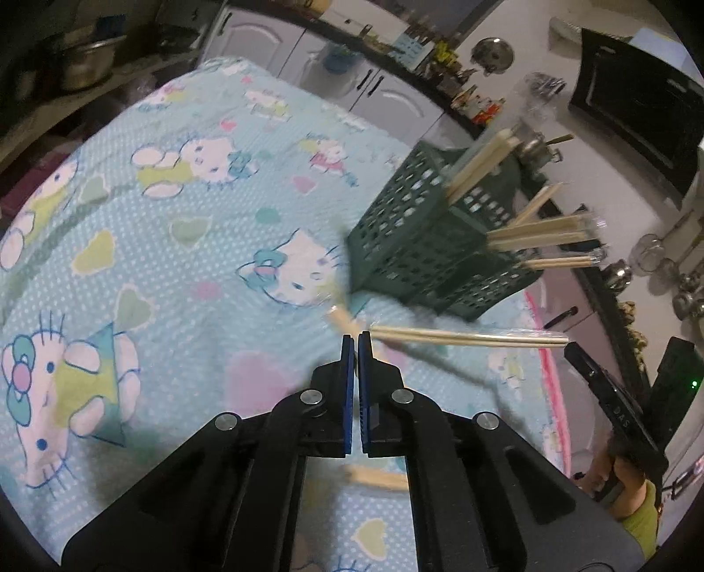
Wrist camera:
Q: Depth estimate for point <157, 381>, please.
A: 4.2 inches
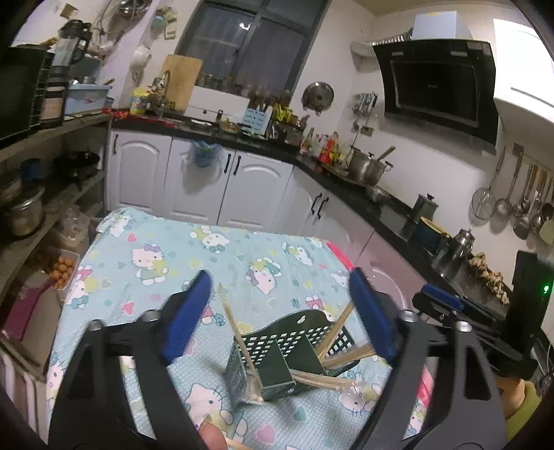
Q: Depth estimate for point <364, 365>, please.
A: 13.8 inches
